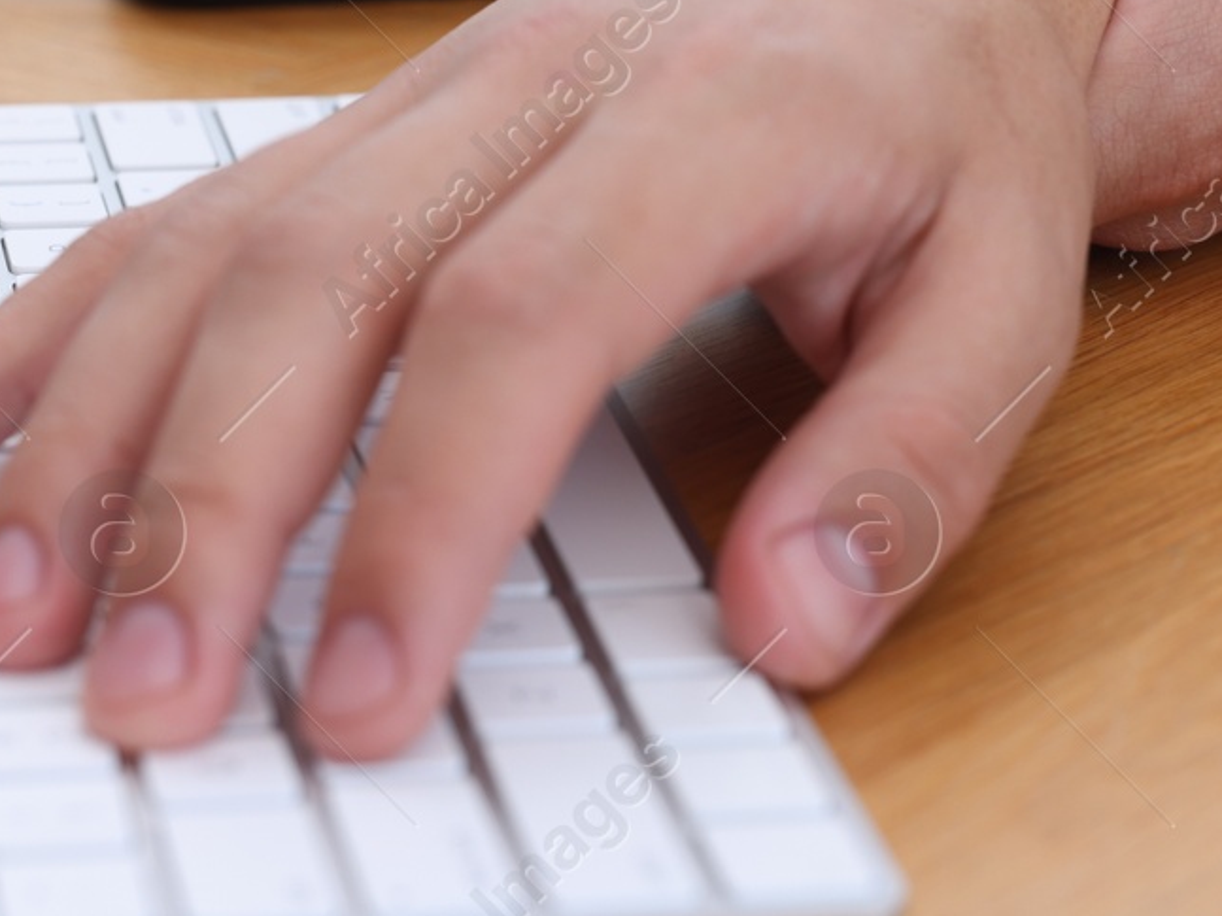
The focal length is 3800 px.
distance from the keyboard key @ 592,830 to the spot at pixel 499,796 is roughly 0.5 inches
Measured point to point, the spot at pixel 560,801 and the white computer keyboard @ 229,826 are 1.7 inches apart.
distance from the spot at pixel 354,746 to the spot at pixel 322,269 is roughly 2.8 inches
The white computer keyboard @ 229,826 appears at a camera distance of 18.9 inches.
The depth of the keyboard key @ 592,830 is 19.0 inches.
